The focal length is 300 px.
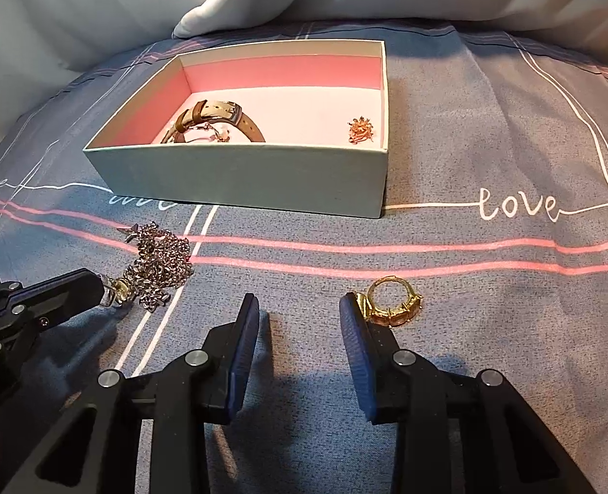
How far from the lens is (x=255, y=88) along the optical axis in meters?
0.26

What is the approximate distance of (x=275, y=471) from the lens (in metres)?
0.09

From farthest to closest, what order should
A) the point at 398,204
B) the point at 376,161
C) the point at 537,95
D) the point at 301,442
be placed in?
the point at 537,95, the point at 398,204, the point at 376,161, the point at 301,442

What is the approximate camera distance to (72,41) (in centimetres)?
36.9

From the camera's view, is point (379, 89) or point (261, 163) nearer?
point (261, 163)

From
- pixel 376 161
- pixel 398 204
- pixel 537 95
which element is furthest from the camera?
pixel 537 95

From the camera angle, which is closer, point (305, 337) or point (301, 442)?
point (301, 442)

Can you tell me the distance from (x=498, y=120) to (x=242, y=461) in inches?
10.30

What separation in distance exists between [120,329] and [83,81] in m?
0.60

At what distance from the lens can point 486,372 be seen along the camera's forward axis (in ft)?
0.22

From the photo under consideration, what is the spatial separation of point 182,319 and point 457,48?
0.36m

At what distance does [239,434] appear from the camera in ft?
0.34

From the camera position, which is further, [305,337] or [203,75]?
[203,75]

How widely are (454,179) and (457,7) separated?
296 mm

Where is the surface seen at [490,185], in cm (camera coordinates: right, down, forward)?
(11.3, -3.5, 15.4)

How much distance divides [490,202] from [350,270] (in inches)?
3.61

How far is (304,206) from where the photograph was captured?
0.537ft

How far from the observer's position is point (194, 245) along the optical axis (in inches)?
6.61

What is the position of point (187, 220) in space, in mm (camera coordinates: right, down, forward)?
(-74, -16, 180)

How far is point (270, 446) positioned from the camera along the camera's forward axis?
0.10 metres

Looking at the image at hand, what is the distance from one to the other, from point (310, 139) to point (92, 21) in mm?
545

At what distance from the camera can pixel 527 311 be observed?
111mm

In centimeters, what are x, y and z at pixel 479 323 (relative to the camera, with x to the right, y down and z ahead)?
(7.7, 3.5, 11.3)
